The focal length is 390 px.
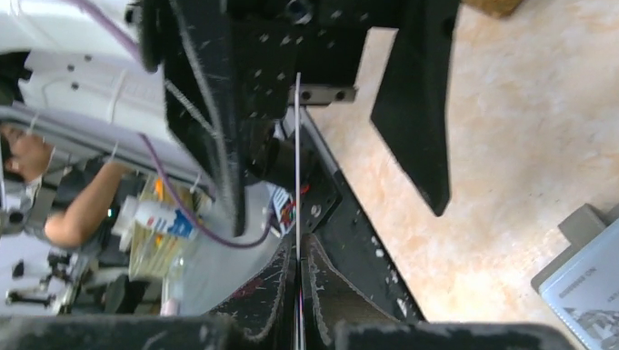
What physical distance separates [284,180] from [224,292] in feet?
0.825

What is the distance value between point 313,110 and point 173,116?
44.8 cm

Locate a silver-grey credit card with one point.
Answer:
[298,162]

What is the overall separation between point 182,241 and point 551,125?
2.648ft

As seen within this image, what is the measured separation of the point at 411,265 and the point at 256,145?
0.232m

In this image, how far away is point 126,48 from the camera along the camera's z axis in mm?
305

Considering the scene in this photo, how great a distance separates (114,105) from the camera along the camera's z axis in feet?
1.357

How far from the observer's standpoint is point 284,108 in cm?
20.6

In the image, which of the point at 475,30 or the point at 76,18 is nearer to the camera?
the point at 76,18

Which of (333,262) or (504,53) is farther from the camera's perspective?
(333,262)

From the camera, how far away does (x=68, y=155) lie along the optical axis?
75.6cm

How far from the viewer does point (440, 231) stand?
1.100 feet

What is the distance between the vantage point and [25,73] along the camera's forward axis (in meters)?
0.379

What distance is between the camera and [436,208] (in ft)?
0.557

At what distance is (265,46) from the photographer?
0.184 m

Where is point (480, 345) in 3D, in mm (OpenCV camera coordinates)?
(14, 14, 32)

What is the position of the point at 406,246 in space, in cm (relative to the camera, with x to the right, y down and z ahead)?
(9.0, 6.6, 36.1)

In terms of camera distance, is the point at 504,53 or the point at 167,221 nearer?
the point at 504,53
